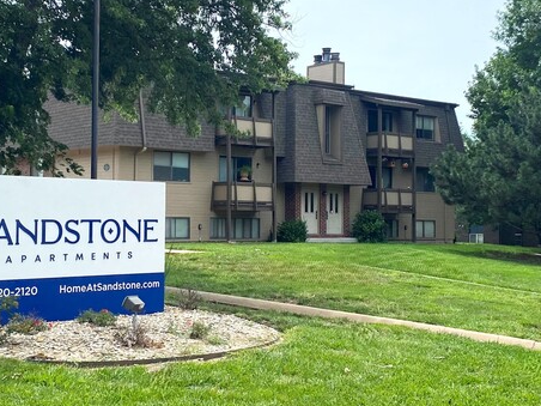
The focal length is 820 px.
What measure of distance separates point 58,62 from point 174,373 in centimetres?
977

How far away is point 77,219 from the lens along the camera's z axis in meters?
10.9

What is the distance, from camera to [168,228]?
36040 mm

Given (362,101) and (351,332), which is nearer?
(351,332)

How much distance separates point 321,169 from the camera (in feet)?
131

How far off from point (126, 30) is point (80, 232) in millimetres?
7290

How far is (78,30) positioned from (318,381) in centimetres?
1132

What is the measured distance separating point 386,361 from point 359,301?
20.7 feet

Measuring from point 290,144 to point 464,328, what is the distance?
87.4 feet

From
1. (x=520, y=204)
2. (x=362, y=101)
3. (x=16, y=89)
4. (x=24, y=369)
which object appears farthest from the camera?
(x=362, y=101)

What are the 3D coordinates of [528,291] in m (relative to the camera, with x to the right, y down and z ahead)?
(6.32, 2.17, 20.56)

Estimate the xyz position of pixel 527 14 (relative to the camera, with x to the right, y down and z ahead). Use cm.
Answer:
(1242, -912, 4041)

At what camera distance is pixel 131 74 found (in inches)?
695

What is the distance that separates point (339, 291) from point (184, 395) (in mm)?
10000

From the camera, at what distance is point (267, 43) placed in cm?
1860

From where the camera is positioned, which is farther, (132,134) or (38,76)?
(132,134)

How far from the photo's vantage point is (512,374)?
29.6 feet

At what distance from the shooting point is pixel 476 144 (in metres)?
37.9

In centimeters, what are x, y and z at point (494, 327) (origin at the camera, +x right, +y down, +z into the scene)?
(356, 198, 1330)

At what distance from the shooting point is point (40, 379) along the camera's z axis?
7.31 meters

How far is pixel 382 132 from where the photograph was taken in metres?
43.9

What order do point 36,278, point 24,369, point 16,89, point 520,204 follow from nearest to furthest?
point 24,369 < point 36,278 < point 16,89 < point 520,204

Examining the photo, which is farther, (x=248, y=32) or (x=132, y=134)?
(x=132, y=134)
